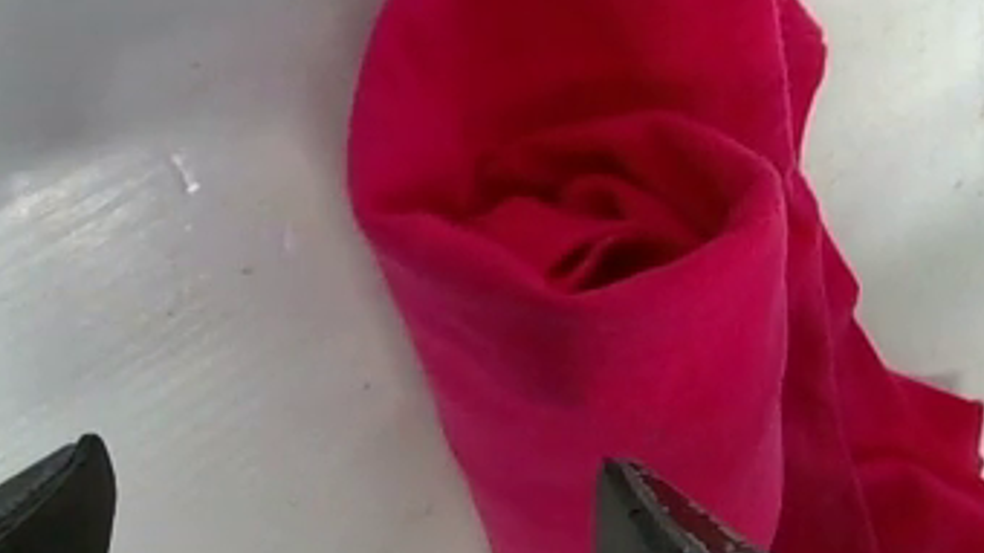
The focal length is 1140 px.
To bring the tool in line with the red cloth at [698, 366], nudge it right.
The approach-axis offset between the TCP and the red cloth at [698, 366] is 0.039 m.
